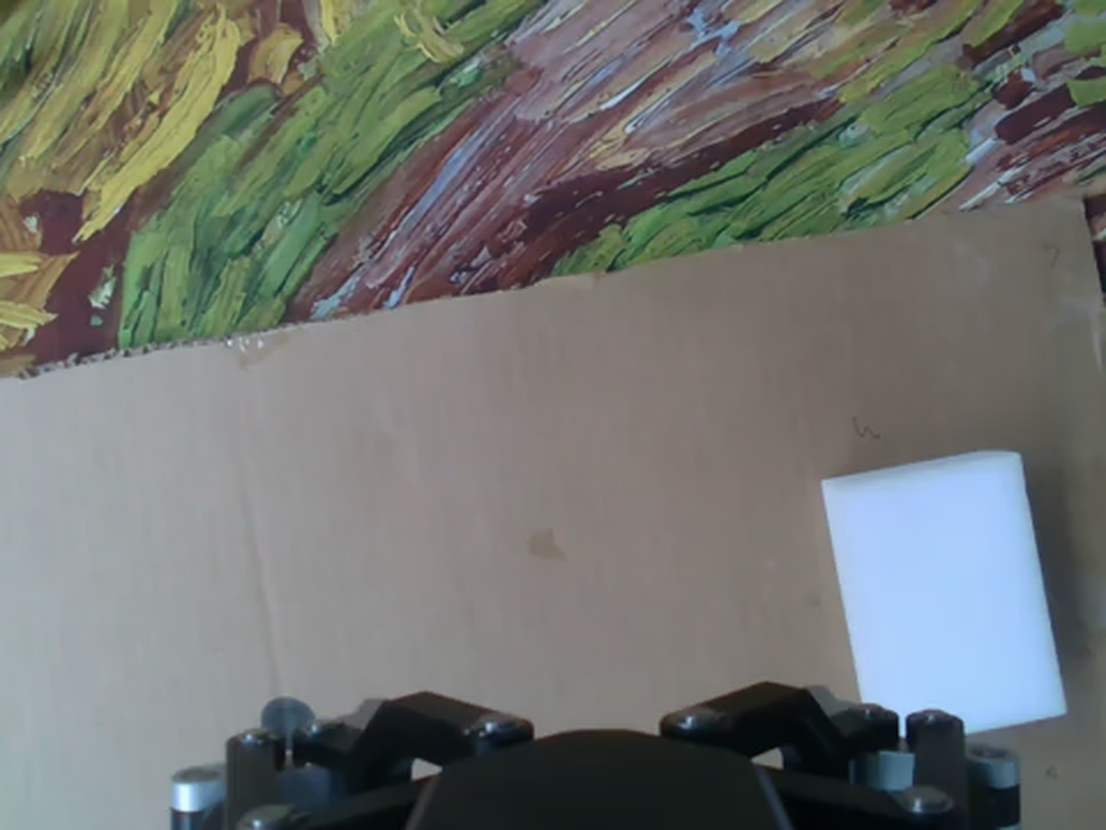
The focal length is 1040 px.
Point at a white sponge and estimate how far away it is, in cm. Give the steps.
Location: (927, 519)
Edge pixels: (850, 615), (1042, 580)
Span in pixels = √((1042 − 850)² + (615 − 580)²) = 195 px
Real span ≈ 7.1 cm
Depth = focal length × real span ÷ span in pixels = 1040 × 7.1 ÷ 195 = 37.9 cm
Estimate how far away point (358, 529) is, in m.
0.417
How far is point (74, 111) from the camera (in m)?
0.418
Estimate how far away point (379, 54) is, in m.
0.423
